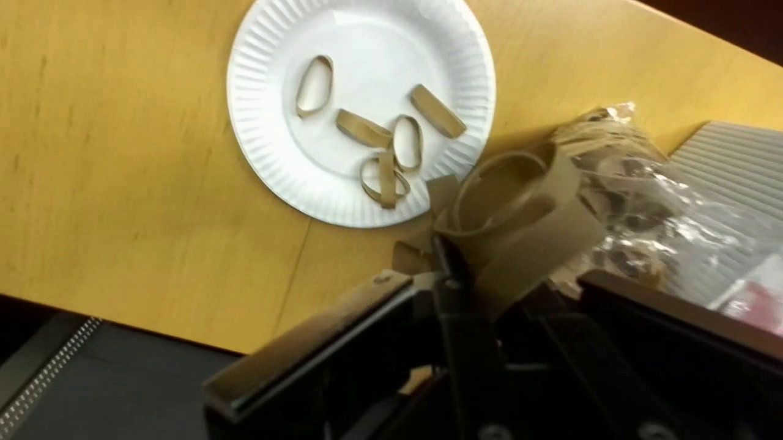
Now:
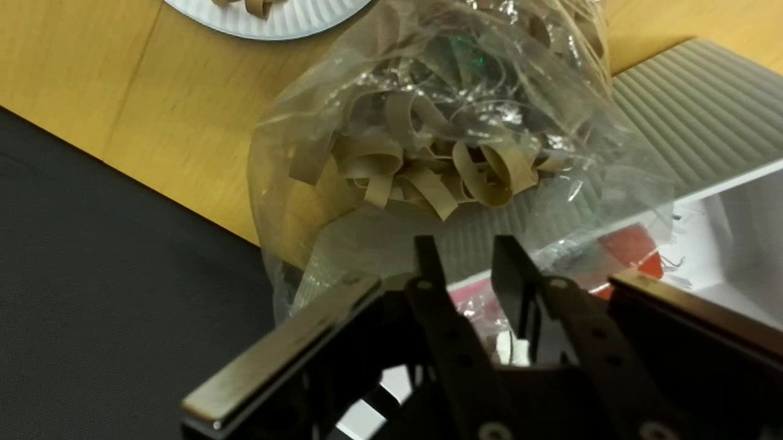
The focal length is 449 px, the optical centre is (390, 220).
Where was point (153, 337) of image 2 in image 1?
out of view
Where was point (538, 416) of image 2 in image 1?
on the gripper
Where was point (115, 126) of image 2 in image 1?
[277, 324]
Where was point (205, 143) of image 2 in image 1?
hidden
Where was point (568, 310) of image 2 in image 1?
on the gripper
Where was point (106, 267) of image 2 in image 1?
out of view
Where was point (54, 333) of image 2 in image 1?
out of view
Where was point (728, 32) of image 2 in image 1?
[729, 111]
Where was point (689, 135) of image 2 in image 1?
[756, 196]
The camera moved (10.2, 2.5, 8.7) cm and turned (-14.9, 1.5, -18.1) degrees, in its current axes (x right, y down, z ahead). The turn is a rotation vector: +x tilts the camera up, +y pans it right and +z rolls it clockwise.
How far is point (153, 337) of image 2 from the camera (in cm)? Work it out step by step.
Same point in image 1: out of view, so can't triangulate
Depth ≈ 41.5 cm
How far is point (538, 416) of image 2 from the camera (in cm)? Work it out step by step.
Same point in image 1: it moves with the camera, so can't triangulate
Depth ≈ 7.9 cm
